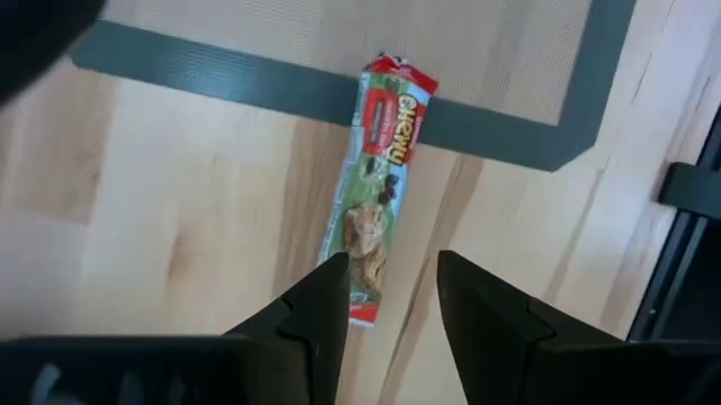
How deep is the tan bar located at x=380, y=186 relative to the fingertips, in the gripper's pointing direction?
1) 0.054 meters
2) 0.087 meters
2
